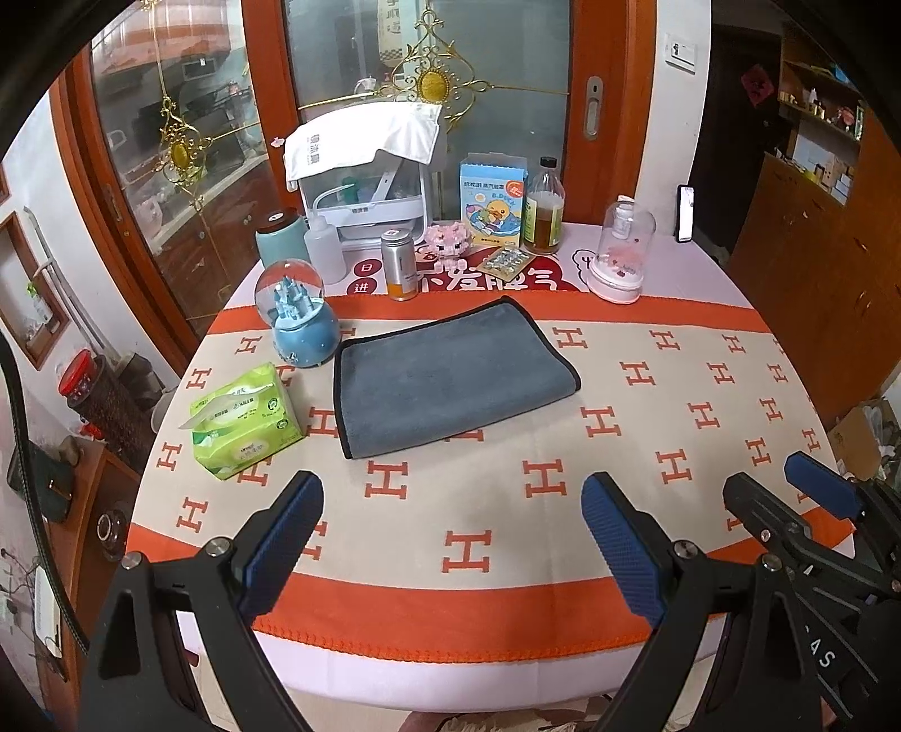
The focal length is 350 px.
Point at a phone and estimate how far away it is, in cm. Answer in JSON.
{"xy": [686, 194], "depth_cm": 62.6}
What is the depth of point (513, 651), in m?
0.244
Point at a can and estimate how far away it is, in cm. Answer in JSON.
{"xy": [398, 253], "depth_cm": 49.4}
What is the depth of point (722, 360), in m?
0.453
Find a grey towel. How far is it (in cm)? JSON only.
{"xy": [480, 367], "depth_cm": 44.1}
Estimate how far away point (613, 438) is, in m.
0.383
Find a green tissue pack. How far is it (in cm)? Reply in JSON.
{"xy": [242, 423], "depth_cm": 34.3}
